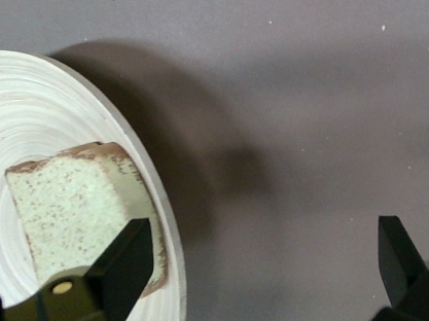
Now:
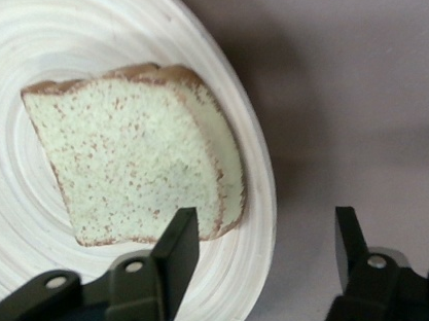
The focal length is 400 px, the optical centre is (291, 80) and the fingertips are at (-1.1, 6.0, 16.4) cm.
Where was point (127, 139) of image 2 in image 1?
[75, 208]
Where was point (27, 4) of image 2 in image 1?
[12, 104]
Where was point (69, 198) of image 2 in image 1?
[38, 264]
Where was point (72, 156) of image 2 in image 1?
[40, 226]
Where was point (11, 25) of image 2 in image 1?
[2, 120]
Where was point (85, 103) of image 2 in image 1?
[47, 178]
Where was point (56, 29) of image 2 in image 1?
[32, 123]
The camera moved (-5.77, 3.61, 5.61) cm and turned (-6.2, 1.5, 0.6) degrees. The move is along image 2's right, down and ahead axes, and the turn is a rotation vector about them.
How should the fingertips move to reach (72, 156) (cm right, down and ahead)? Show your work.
Match in image 1: (40, 226)
Lens distortion: small
With the camera's turn undone = (40, 226) rotated by (6.2, -1.5, -0.6) degrees = (35, 183)
Shift in x = 35 - 72 = -37 px
Pixels from centre = 35 - 291 = -256 px
Depth = (focal length * move right - pixels from centre * move ahead) / shift = (400 * (-5.77) - (-256) * 5.61) / (-37) = (-2308 - (-1436.16)) / (-37) = -871.84 / (-37) = 23.6 cm
Right of the camera = (x - centre x) * depth / focal length = (72 - 291) * 23.6 / 400 = -12.9 cm
Down from the camera = (y - centre y) * depth / focal length = (156 - 80) * 23.6 / 400 = 4.5 cm
Offset = (right, down, depth) - fingertips = (-12.9, 4.5, 23.6) - (-1.1, 6.0, 16.4) = (-11.8, -1.5, 7.2) cm
Between the fingers? no
